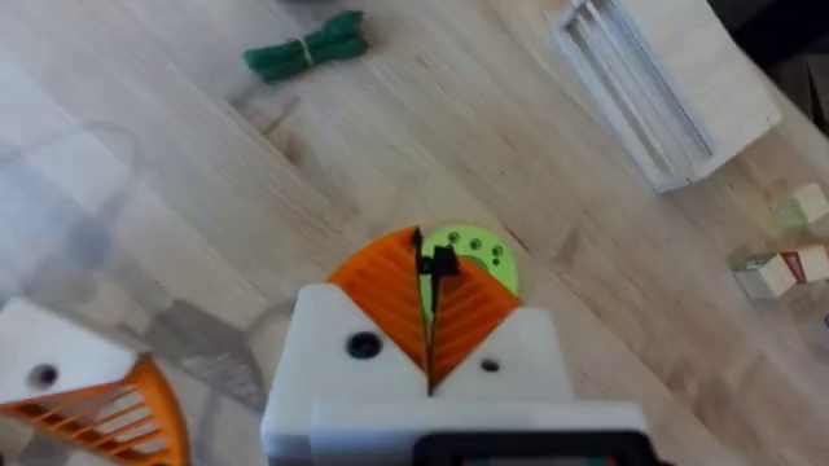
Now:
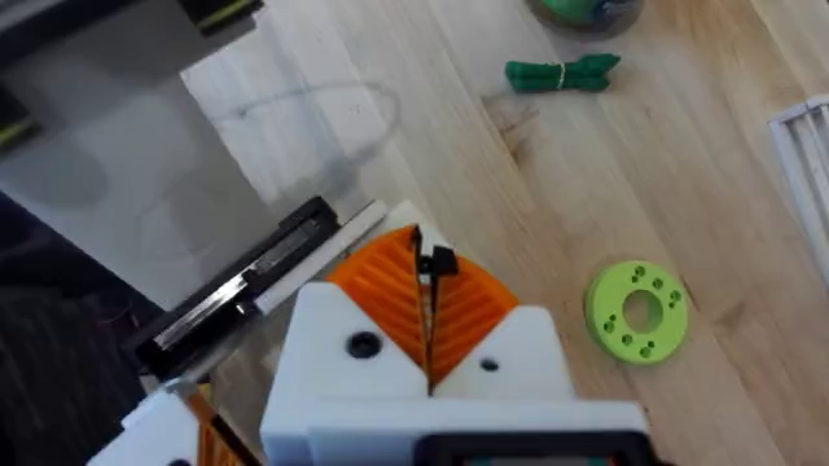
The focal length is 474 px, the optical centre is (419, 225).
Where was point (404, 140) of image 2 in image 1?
[154, 177]
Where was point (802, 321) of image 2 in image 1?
[637, 229]
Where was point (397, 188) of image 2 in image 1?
[163, 232]
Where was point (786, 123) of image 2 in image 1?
[567, 30]
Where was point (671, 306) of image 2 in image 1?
[496, 262]
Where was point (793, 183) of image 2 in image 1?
[593, 91]
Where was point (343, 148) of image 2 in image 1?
[84, 207]
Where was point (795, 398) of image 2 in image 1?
[649, 307]
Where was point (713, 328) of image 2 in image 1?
[550, 266]
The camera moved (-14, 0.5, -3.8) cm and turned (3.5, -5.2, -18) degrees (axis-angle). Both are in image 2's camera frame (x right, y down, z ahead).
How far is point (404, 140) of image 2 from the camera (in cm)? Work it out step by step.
In image 1: (154, 177)
Lens distortion: small
With the camera's turn undone = (154, 177) rotated by (-3.5, 5.2, 18) degrees = (231, 138)
Disparity in x = 231 - 404 = -173 px
Pixels from centre = 231 - 419 = -188 px
Depth = (focal length · move right - pixels from centre · move ahead) / disparity = (474 · (-14) - (-188) · (-3.8)) / (-173) = (-6636 - 714.4) / (-173) = -7350.4 / (-173) = 42.5 cm
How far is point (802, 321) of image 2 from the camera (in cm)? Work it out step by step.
In image 1: (637, 229)
Lens distortion: small
With the camera's turn undone = (637, 229) rotated by (-3.5, 5.2, 18) degrees = (675, 336)
Disparity in x = 675 - 802 = -127 px
Pixels from centre = 675 - 419 = 256 px
Depth = (focal length · move right - pixels from centre · move ahead) / disparity = (474 · (-14) - 256 · (-3.8)) / (-127) = (-6636 - (-972.8)) / (-127) = -5663.2 / (-127) = 44.6 cm
